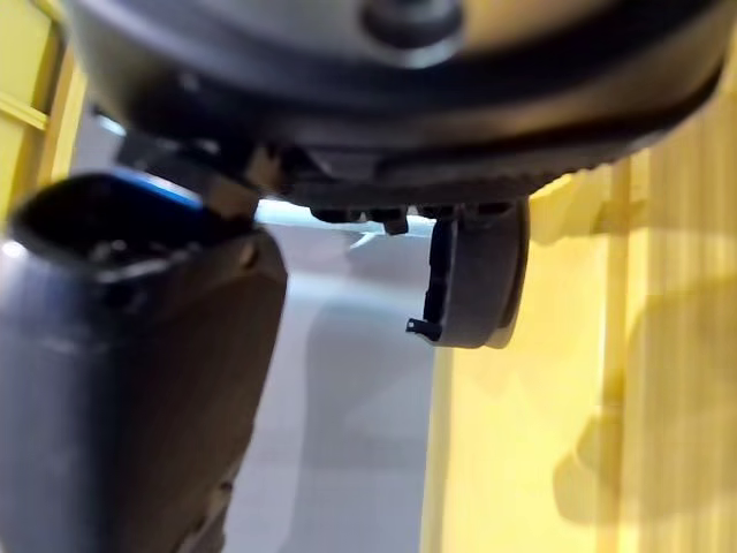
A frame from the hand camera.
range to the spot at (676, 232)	10.6 cm
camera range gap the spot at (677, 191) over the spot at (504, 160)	4.8 cm
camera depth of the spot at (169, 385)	5.2 cm
